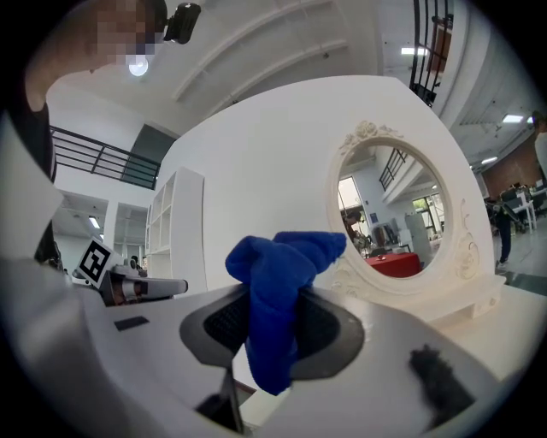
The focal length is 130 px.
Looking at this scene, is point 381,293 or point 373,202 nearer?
point 381,293

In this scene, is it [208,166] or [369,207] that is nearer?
[369,207]

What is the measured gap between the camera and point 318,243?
0.324ft

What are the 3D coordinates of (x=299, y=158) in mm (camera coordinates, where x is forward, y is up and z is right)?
(630, 322, 128)

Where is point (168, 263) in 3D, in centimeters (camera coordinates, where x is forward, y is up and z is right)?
(115.6, -48.6, -118.2)

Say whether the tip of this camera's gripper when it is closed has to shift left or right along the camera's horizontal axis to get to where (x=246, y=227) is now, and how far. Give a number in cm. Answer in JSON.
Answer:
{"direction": "left", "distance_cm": 15.6}

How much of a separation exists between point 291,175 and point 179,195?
0.814 metres

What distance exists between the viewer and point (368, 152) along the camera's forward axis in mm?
470

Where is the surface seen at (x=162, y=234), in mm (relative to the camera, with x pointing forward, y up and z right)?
(865, -120, -927)

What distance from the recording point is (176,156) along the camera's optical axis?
172.6cm

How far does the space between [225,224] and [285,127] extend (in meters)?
0.740

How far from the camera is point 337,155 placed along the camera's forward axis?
1.608ft

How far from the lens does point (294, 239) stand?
4.04 inches

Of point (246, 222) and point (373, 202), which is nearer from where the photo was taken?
point (373, 202)

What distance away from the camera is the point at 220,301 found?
66mm

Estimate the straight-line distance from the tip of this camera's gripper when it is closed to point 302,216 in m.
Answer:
0.500

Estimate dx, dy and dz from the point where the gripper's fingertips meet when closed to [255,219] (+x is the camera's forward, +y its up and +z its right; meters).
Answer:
(0.599, 0.058, -0.098)

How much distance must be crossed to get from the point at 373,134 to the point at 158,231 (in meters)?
1.950

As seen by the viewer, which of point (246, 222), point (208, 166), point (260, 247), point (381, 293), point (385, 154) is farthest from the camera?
point (208, 166)

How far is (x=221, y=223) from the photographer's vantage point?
0.837m

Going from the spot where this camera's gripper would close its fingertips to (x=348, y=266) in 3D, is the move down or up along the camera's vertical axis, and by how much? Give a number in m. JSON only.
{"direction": "down", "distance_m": 0.116}

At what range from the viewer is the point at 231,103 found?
10.216 ft

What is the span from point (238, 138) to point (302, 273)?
3.701 ft

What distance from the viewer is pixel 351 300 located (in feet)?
0.210

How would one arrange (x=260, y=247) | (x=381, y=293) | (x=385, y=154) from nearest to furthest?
(x=260, y=247), (x=381, y=293), (x=385, y=154)

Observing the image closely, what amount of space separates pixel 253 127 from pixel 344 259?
1033 millimetres

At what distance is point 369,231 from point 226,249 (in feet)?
2.554
